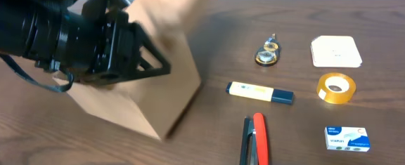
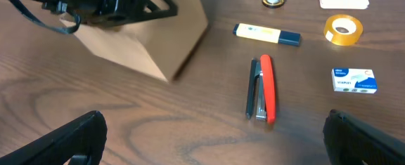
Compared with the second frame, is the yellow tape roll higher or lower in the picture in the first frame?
lower

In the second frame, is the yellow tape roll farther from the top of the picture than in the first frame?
no

